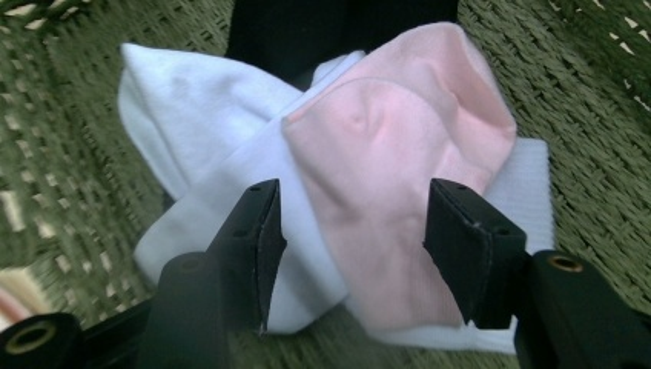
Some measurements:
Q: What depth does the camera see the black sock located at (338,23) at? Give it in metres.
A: roughly 0.164 m
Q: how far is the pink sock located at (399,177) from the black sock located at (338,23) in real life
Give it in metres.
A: roughly 0.090 m
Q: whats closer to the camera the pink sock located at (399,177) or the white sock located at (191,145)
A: the pink sock
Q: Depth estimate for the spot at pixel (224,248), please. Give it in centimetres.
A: roughly 7.0 cm
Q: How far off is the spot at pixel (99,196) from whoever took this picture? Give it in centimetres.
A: roughly 16.0 cm
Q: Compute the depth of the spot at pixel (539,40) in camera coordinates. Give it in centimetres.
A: roughly 17.0 cm
